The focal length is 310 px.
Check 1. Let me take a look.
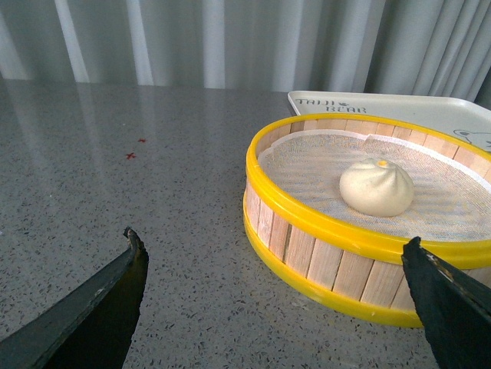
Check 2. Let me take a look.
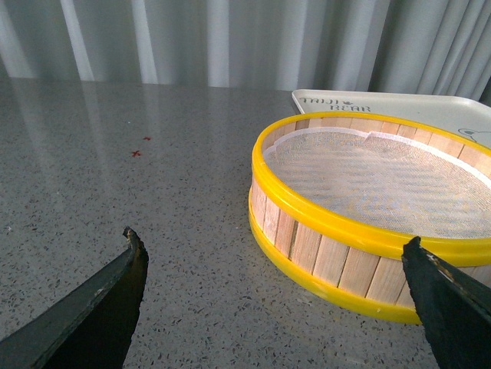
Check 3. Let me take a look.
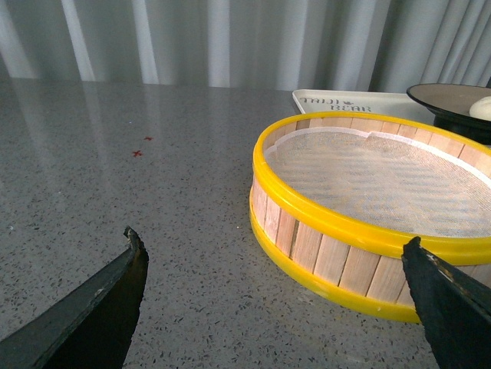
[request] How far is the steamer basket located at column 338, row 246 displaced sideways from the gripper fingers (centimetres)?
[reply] right 4.8 cm
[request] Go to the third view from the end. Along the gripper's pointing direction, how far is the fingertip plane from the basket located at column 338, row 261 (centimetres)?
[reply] approx. 6.2 cm
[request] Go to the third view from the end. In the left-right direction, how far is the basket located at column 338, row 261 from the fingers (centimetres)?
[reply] right 4.7 cm
